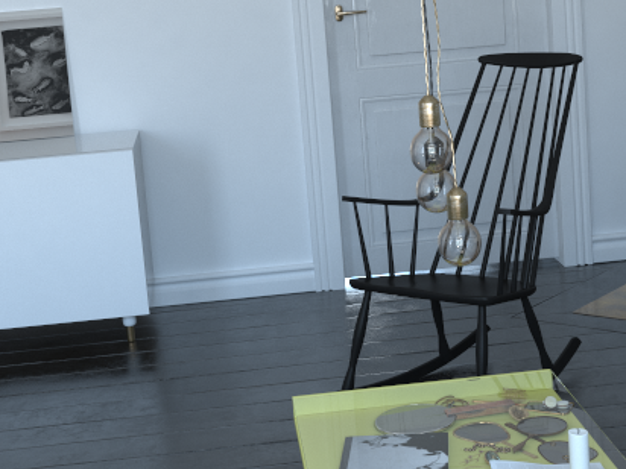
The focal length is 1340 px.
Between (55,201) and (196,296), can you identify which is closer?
(55,201)

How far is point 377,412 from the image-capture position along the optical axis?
9.90m

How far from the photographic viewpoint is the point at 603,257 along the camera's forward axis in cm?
560

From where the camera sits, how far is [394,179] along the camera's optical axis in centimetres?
553

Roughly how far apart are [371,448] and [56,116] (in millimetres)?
5189

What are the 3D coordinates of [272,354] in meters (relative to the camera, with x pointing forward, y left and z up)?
(4.73, 0.14, -0.42)

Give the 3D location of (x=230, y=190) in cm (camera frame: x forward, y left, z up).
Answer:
(543, 34, 18)

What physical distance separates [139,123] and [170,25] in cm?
41

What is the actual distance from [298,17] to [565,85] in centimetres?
113

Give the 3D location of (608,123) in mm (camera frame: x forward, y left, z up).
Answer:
(5503, -1224, 460)

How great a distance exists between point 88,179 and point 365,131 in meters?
1.24

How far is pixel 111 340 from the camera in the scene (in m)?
5.06

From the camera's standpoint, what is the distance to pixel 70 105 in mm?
5265

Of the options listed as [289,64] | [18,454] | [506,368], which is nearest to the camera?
[18,454]

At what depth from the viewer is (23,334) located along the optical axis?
5.25 m

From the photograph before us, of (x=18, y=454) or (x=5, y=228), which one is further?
(x=5, y=228)

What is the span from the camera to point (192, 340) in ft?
16.3

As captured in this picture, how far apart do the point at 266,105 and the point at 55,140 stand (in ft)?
11.0

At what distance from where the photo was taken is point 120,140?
8.56 m

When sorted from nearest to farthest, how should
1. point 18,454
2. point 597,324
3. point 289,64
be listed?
point 18,454 < point 597,324 < point 289,64

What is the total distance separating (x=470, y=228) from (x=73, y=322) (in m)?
3.38

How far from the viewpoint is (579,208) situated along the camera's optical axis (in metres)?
5.54

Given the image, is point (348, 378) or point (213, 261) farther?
point (213, 261)
